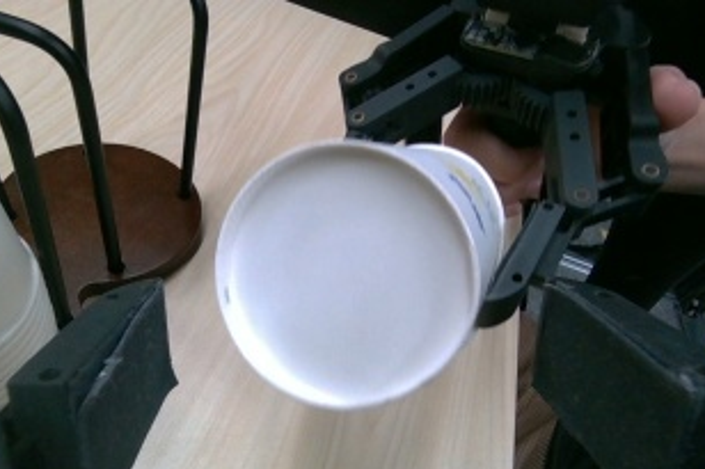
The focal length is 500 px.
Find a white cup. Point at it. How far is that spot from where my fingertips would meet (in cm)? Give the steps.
Where the fingertips would meet: pixel (347, 307), depth ≈ 11.4 cm
White cup: pixel (360, 245), depth ≈ 9.6 cm
Ahead = object depth − fingertip depth = 9.6 − 11.4 = -1.8 cm
Right of the fingertips ≈ 0.1 cm
Down from the fingertips ≈ -1.3 cm
Distance = √(ahead² + right² + down²) = √((-1.8)² + 0.1² + (-1.3)²) = 2.2 cm
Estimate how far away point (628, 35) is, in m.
0.177
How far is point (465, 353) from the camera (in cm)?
27.3
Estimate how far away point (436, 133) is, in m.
0.205
